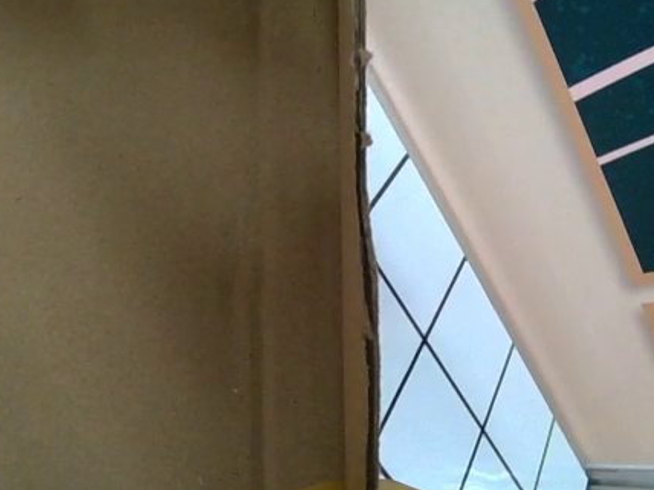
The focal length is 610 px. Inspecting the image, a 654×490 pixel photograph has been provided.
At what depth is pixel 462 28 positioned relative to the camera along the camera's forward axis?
0.43 m

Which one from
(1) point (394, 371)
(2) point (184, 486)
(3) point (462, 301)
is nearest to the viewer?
(2) point (184, 486)

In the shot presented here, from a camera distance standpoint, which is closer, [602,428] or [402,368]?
[402,368]

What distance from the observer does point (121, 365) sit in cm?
18.7

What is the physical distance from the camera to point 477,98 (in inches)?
17.78

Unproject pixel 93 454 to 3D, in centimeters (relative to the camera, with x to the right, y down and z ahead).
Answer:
(-7.1, 6.4, 18.1)

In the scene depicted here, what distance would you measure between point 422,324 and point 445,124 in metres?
0.16

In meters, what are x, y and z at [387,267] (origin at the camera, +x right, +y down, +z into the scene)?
(0.042, 0.016, 0.414)

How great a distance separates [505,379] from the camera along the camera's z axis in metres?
0.50

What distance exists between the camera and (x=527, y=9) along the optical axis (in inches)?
15.77

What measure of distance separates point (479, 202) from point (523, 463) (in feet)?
0.75

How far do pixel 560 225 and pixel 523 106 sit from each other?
0.11 m

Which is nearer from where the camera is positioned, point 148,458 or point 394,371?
point 148,458

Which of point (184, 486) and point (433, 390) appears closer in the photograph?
point (184, 486)

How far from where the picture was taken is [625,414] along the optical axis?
57.5 cm

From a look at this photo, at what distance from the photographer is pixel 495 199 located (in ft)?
1.62

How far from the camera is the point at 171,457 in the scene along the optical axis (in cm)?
18.3

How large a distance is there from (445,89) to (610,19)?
0.392ft

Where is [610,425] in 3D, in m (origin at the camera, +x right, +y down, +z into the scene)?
(0.290, 0.184, 0.593)

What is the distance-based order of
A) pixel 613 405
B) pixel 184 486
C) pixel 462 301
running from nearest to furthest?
pixel 184 486, pixel 462 301, pixel 613 405

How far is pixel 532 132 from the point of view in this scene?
17.66 inches

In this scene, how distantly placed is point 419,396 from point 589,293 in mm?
200

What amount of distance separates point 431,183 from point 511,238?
3.42 inches
